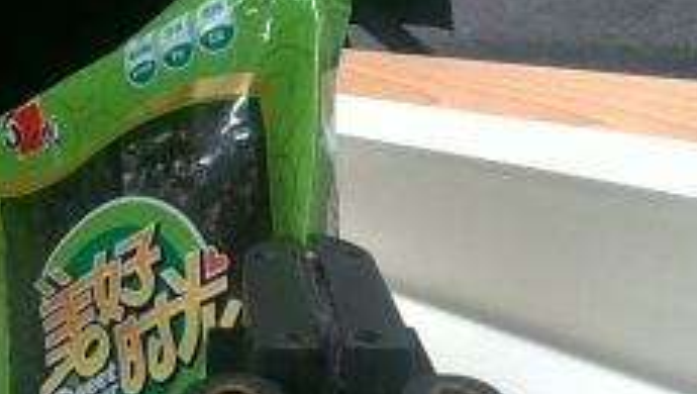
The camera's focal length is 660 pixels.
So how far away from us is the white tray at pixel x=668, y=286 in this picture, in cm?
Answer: 20.7 cm
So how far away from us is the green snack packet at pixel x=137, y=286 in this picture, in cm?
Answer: 13.7 cm
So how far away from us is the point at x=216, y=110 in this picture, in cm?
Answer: 12.9 cm
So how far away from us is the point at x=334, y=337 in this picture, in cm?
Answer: 8.3 cm
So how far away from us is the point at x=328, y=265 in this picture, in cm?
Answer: 10.1 cm
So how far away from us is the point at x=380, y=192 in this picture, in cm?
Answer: 25.5 cm
